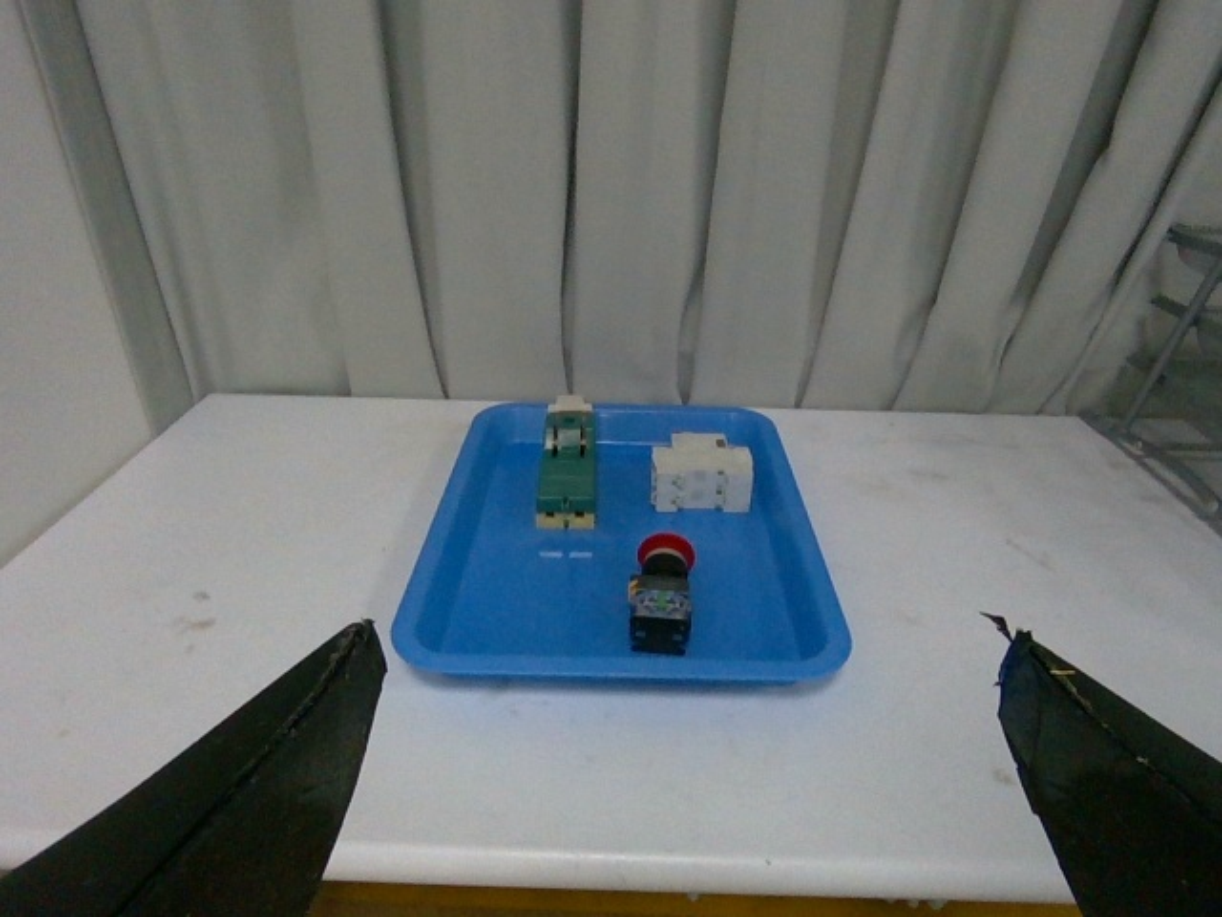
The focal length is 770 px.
> Which has the lower depth value, the blue tray at x=506, y=600 or the white blocky component at x=701, y=472?
blue tray
> Looking at the picture, what's the actual width of the white blocky component at x=701, y=472? I need it in cm. Just the number.
7.6
